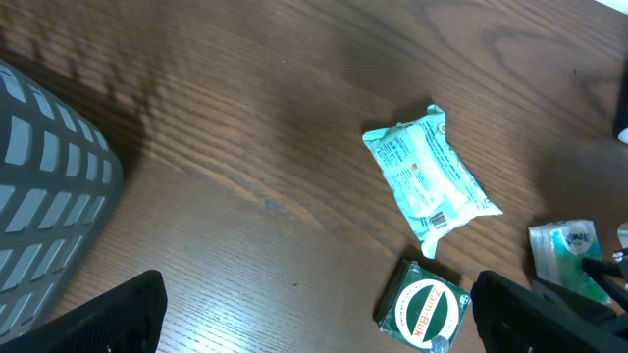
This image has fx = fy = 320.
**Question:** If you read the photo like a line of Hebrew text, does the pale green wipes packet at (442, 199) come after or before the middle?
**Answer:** Before.

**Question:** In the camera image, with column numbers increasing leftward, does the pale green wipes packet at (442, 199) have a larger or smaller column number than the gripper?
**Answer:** Smaller.

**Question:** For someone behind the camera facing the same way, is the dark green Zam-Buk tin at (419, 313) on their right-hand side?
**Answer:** Yes.

